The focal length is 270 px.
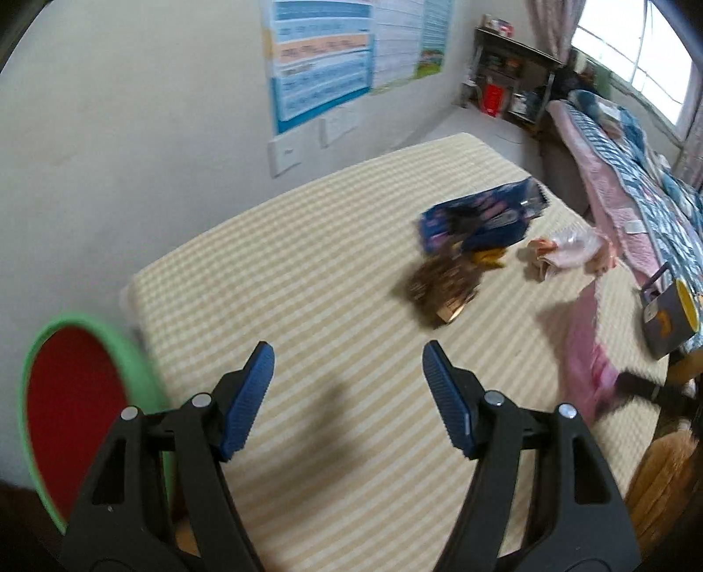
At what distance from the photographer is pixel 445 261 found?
0.194 meters

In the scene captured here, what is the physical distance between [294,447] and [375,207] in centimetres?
23.5

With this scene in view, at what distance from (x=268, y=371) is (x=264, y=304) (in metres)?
0.110

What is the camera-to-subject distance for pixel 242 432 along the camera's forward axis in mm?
72

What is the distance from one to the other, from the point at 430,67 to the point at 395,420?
1384mm

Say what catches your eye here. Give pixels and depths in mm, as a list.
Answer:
- shelf (509, 83): 1529 mm
- dark blue bag (483, 216): 210 mm
- crumpled pink-white wrapper (567, 253): 213 mm
- brown-gold wrapper (444, 290): 194 mm

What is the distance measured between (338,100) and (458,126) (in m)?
1.313

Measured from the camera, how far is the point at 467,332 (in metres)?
0.204

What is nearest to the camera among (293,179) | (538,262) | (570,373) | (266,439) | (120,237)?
(266,439)

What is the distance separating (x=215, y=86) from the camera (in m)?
0.306

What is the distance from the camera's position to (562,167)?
1.109 metres

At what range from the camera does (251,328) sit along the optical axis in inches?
7.81

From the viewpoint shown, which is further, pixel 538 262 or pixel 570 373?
pixel 538 262

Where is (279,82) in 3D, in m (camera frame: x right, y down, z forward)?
(-0.133, -0.375, 0.407)

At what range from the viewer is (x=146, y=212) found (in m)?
0.323

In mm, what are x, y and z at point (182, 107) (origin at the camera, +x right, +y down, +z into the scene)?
(-244, -250, 282)

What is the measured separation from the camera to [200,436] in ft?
0.184

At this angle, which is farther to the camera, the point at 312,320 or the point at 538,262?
the point at 538,262
